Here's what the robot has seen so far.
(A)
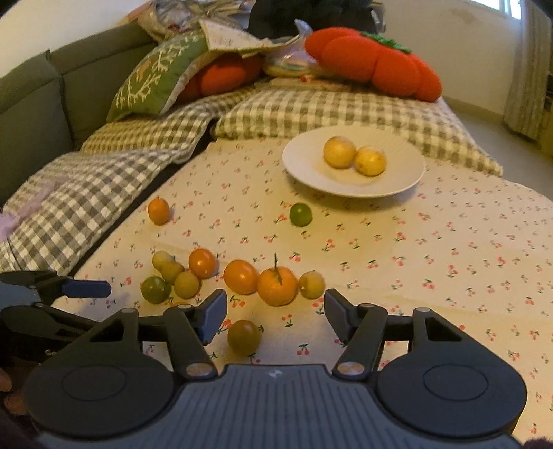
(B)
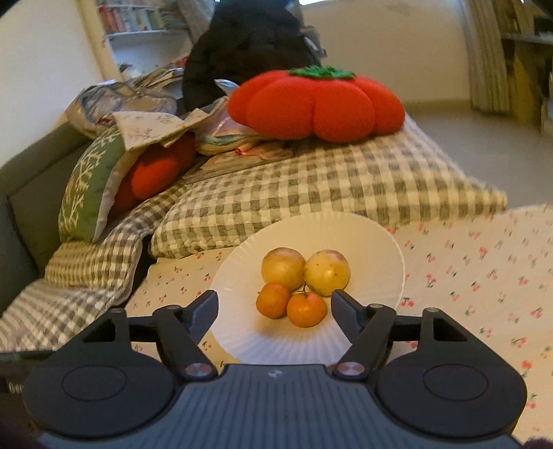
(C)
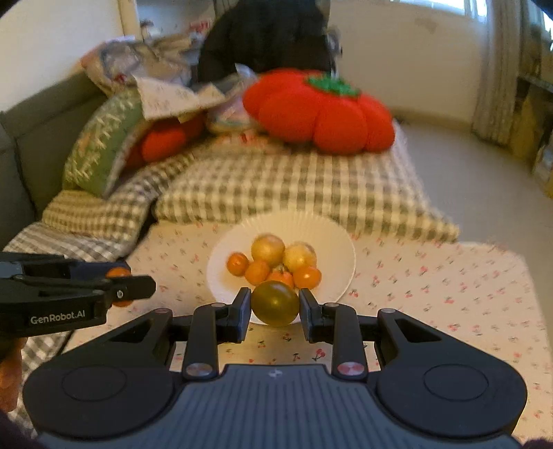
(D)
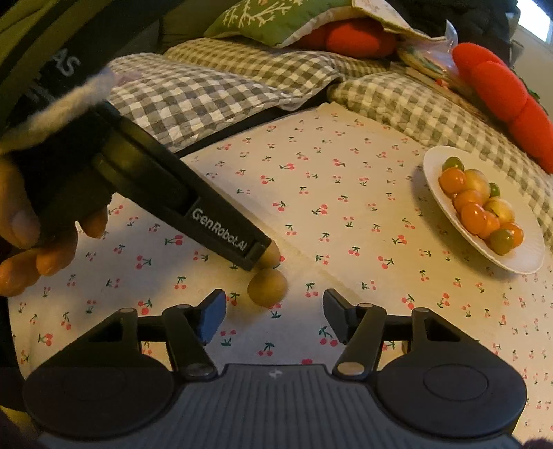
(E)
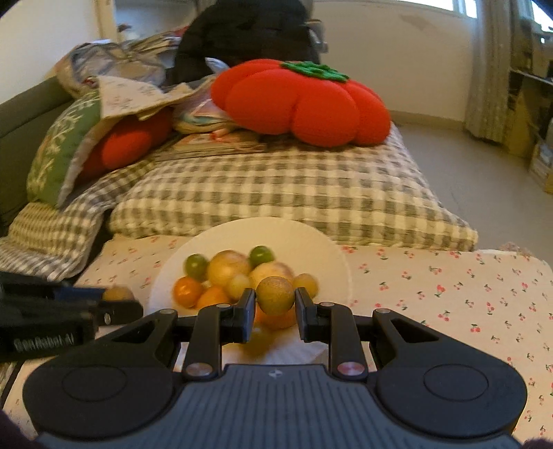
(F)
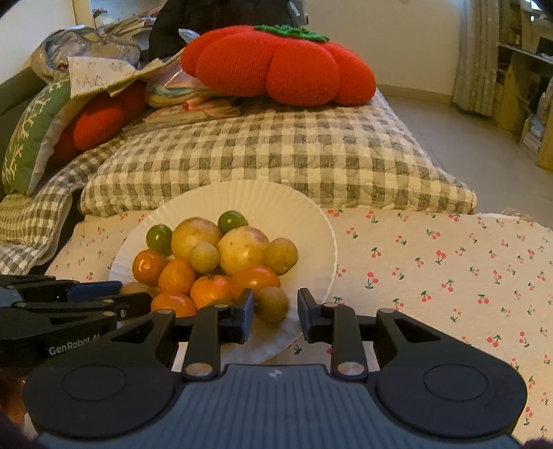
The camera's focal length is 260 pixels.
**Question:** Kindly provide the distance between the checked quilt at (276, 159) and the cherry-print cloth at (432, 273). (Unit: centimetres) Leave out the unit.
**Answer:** 21.8

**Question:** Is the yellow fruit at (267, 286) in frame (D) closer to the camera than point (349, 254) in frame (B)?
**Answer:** Yes.

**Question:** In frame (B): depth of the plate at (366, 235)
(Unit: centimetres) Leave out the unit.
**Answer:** 28.0

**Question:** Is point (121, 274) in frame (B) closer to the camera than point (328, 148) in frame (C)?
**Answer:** Yes.

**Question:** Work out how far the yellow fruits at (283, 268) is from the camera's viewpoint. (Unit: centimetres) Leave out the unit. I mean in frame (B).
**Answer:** 27.7

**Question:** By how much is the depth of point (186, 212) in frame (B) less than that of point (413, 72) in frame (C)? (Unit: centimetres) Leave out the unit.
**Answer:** 119.1

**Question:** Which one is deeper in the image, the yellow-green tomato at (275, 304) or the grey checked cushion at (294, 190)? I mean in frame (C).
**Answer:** grey checked cushion

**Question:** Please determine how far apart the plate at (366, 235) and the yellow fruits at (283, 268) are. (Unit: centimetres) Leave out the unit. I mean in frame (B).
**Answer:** 10.2

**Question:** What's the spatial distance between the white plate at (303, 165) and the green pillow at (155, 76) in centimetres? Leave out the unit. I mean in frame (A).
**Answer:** 46.1

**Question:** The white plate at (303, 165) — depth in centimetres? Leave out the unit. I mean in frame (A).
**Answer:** 37.2

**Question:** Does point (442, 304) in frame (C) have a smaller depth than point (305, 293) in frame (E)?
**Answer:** No.

